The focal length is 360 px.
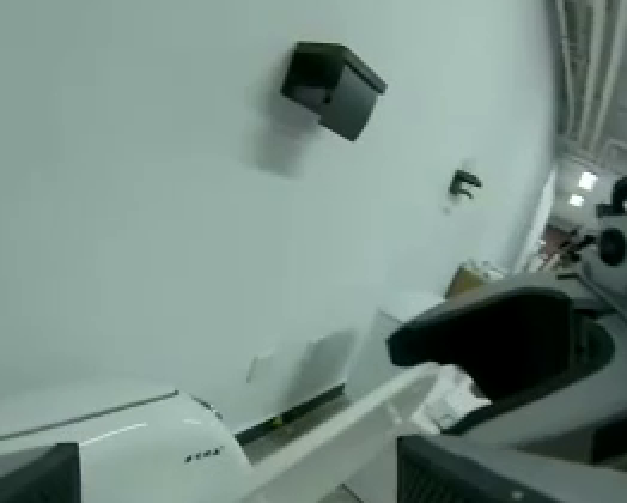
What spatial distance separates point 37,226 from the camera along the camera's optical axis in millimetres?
392

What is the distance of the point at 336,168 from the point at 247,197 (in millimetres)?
273

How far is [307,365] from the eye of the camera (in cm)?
120.5

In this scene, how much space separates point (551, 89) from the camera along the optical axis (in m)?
2.84

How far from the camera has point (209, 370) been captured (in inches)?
31.73

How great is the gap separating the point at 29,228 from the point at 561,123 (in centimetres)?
521.1

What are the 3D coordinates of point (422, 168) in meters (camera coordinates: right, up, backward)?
(0.380, 0.286, -1.253)

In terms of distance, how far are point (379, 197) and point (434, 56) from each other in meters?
0.46

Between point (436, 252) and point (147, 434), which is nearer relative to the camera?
point (147, 434)

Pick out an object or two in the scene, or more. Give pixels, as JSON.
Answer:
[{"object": "half-raised lid", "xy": [307, 449]}]

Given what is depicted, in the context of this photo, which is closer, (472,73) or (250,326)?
(250,326)

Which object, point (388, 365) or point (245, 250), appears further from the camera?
point (388, 365)

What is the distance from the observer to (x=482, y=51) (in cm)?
129.6

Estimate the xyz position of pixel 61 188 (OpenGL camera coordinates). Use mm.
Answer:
(-326, 89, -401)

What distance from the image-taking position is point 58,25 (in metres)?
0.32

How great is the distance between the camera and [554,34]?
7.561 feet

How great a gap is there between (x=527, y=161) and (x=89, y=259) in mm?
3389

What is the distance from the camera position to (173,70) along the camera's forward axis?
18.19 inches
